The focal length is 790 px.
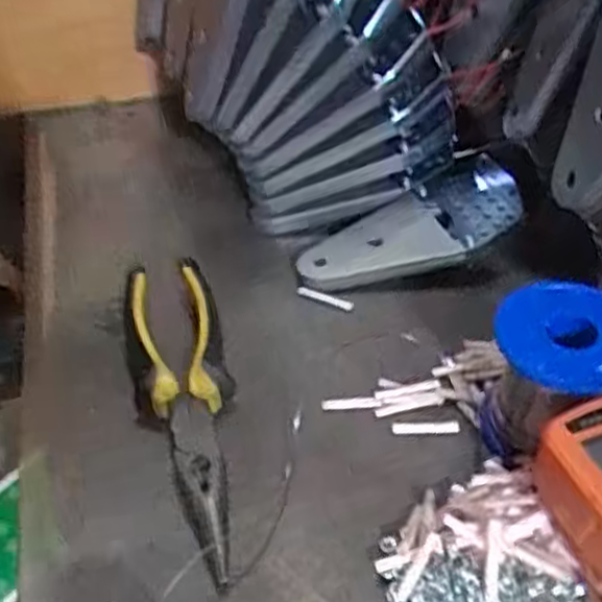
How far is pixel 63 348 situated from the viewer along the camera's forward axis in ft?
1.488

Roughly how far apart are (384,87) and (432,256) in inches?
3.86

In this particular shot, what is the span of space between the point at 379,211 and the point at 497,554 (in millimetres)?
236

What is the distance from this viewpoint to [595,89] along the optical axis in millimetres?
354

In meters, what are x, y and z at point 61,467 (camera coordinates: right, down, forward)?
(-0.110, 0.077, 0.370)

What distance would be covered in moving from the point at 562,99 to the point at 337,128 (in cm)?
13.0

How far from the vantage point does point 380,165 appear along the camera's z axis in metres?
0.480

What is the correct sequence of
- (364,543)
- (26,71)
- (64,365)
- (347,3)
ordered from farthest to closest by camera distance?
(26,71) → (64,365) → (347,3) → (364,543)

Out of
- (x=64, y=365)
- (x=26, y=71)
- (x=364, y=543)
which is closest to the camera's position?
(x=364, y=543)

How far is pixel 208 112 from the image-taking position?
1.450 ft

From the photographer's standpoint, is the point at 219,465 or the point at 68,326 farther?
the point at 68,326

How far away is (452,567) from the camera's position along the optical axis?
0.308m

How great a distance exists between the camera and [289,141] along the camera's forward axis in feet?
1.517

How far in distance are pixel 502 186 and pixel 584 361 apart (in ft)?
0.600

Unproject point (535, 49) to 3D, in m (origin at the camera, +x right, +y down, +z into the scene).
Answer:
(0.123, -0.132, 0.409)

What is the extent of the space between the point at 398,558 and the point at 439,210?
22.7cm

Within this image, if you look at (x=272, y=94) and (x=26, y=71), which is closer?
(x=272, y=94)

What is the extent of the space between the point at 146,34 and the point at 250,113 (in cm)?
17.6

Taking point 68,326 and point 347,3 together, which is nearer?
point 347,3

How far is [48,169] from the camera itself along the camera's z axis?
0.635 m

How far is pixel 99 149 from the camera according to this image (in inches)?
25.29

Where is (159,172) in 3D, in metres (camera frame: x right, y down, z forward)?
(-0.110, -0.100, 0.622)

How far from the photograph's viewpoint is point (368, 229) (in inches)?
18.37
